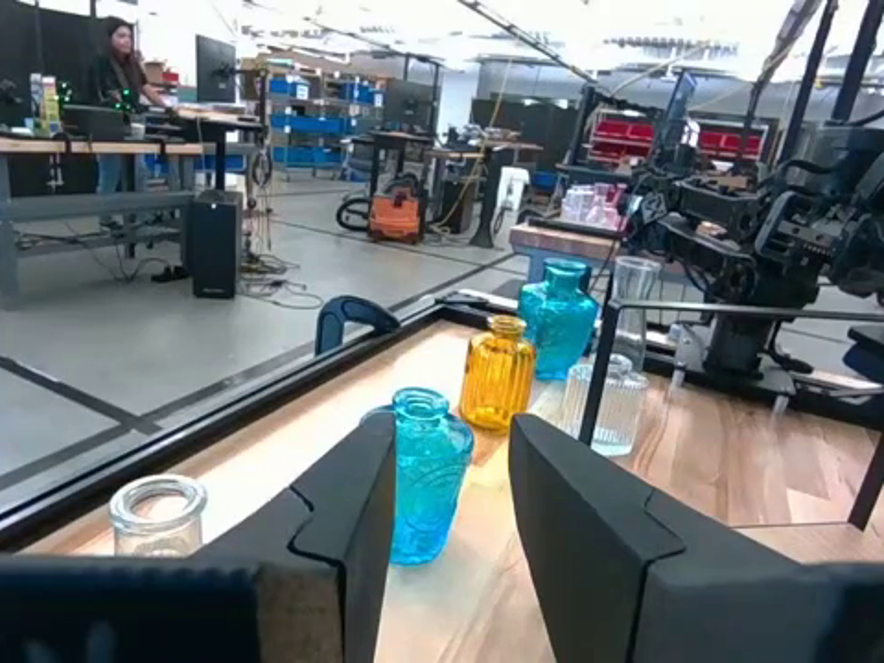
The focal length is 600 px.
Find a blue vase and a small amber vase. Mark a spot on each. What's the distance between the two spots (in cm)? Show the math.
Blue vase: at (433, 435), depth ~ 33.9 cm
Small amber vase: at (500, 365), depth ~ 51.7 cm
Gap across the image ~ 7.2 cm
Depth gap = 51.7 - 33.9 = 17.8 cm
Distance = sqrt(gap across the image**2 + depth gap**2) = sqrt(7.2**2 + 17.8**2) = 19.2 cm
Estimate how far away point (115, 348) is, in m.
2.784
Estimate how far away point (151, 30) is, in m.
4.277
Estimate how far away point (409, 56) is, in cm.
519.4
